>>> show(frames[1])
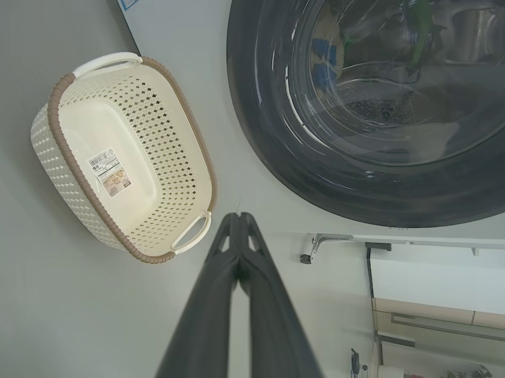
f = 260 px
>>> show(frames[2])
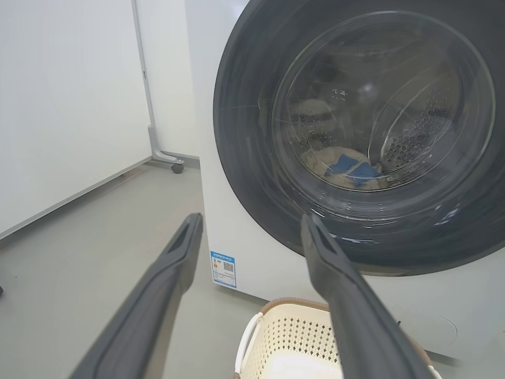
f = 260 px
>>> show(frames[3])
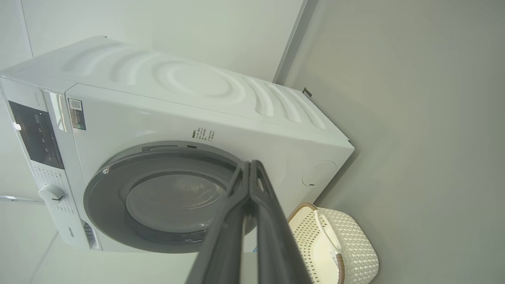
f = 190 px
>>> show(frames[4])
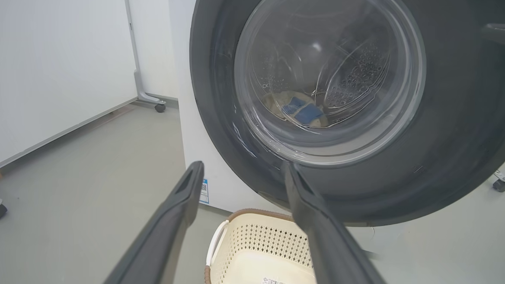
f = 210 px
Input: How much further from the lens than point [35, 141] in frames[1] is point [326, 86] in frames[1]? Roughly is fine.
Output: 10 cm
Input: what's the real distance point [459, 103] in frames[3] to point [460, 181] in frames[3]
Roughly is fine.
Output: 13 cm
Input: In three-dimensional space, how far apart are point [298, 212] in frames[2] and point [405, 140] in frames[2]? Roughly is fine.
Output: 20 cm
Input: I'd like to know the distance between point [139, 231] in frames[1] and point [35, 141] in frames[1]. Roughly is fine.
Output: 22 cm
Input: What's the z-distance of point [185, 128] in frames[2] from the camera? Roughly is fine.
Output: 126 cm
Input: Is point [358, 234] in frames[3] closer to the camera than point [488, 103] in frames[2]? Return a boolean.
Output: False
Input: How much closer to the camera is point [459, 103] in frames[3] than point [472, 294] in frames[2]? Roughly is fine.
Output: 10 cm
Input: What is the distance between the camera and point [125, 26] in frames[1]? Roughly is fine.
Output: 50 cm
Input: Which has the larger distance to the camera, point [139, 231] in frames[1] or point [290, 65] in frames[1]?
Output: Point [139, 231] in frames[1]
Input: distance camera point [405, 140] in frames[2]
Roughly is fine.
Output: 39 cm
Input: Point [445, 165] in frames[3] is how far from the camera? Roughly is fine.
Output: 33 cm
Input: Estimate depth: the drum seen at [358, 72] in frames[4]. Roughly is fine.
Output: 40 cm
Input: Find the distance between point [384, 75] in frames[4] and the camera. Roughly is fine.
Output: 38 cm
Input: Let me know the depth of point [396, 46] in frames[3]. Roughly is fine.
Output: 43 cm
